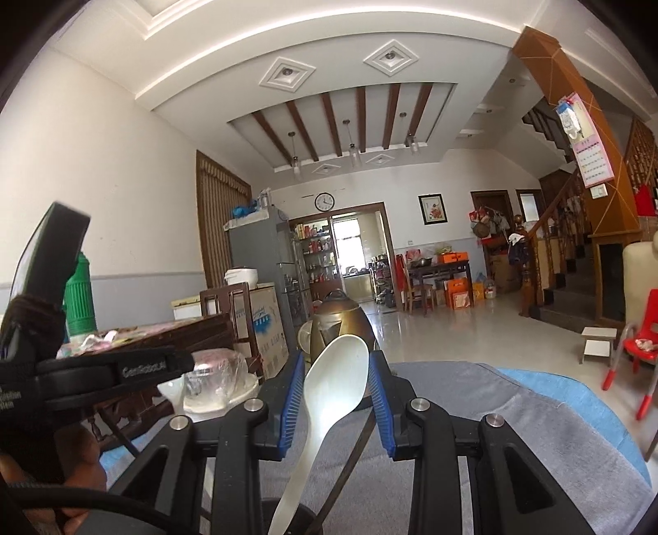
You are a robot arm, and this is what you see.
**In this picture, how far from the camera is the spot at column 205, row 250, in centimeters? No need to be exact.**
The camera is 246cm from the spot at column 205, row 250.

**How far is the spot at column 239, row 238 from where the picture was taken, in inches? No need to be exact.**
It's 115in away.

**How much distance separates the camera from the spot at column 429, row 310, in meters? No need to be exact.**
It's roughly 3.93m from the lens.

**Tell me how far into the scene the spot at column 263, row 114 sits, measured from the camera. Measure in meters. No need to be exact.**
The camera is 2.33m from the spot at column 263, row 114.

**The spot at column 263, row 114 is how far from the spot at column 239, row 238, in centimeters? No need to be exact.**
The distance is about 155cm.

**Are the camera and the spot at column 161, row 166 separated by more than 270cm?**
no

